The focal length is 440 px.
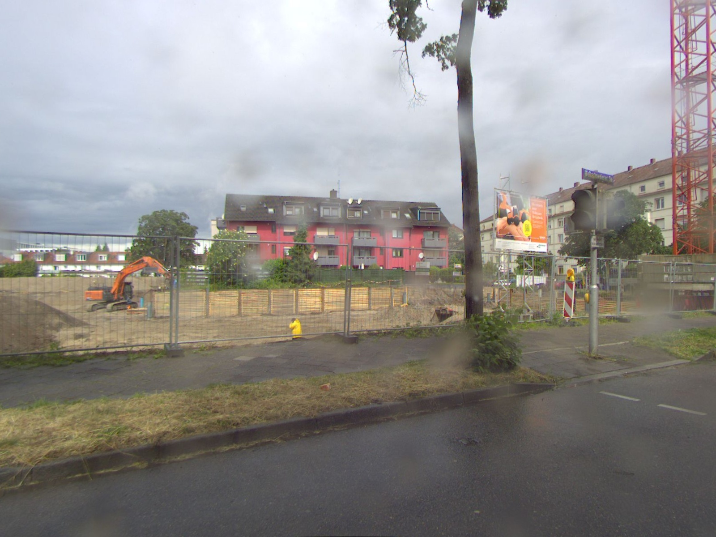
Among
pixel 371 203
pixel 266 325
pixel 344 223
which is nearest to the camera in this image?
pixel 266 325

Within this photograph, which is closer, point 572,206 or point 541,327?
point 572,206

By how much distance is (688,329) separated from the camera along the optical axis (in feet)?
36.7

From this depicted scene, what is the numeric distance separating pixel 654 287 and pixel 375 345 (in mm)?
26422

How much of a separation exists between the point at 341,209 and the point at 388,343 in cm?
5819

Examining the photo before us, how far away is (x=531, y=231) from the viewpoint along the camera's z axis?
54.3ft

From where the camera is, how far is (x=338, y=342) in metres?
9.02

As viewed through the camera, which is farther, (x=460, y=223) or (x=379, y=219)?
(x=379, y=219)

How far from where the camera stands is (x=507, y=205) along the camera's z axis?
51.5 ft

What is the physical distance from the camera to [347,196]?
70168 mm

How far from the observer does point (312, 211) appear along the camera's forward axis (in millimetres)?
64466

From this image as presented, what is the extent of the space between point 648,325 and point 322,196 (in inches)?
2331

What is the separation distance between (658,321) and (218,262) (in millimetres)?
37363

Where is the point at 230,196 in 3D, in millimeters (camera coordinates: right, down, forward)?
(-18820, -10230, 64686)

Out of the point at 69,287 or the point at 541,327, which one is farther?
the point at 69,287

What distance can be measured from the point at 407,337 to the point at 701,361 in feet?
19.0

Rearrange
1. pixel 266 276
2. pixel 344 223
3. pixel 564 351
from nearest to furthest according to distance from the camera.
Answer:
pixel 564 351 → pixel 266 276 → pixel 344 223

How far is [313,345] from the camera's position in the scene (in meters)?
8.54

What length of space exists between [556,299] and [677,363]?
520 cm

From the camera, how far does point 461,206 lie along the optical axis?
22.5 feet

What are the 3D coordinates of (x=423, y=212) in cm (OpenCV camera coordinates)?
(1021, -848, 6924)

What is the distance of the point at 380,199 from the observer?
72075mm

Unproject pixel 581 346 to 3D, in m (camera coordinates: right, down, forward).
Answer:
(4.36, 1.46, 8.67)
